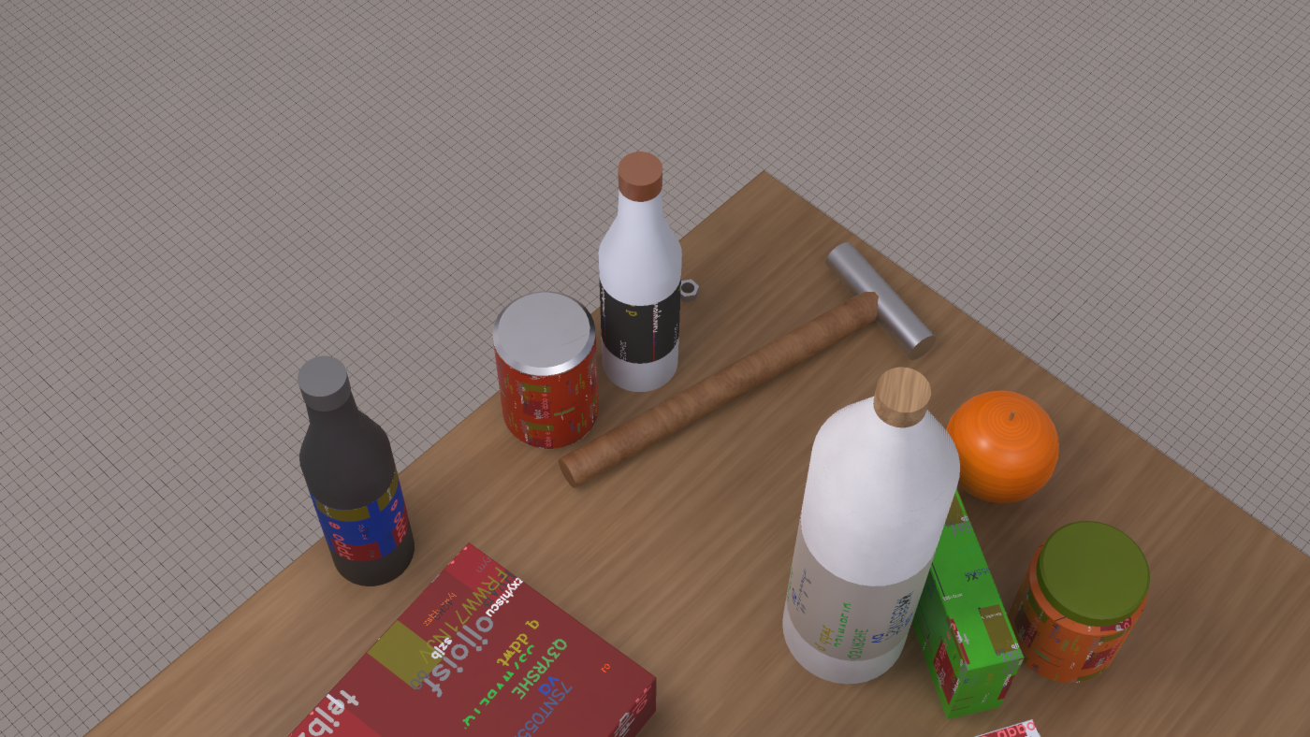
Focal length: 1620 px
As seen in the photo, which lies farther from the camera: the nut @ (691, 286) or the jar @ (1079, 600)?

The nut

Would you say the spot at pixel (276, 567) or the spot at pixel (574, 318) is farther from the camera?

The spot at pixel (276, 567)

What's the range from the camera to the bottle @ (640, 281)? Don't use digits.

One hundred fourteen centimetres

